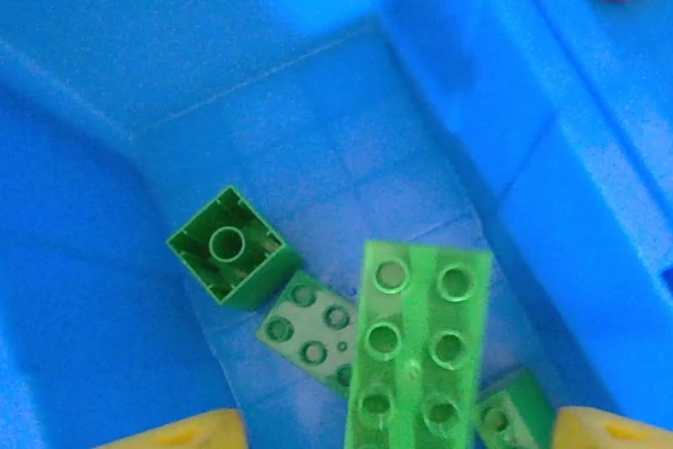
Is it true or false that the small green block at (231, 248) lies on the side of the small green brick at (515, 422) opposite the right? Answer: true
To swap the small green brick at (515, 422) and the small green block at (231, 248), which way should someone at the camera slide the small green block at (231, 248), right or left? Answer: right
